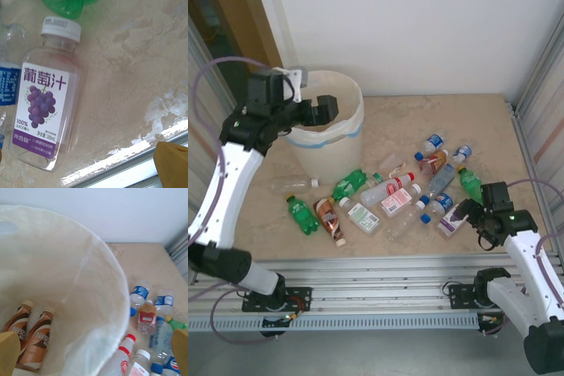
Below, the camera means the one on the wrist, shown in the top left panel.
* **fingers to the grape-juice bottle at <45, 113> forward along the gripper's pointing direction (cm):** 6.3
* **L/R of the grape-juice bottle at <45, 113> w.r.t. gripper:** left
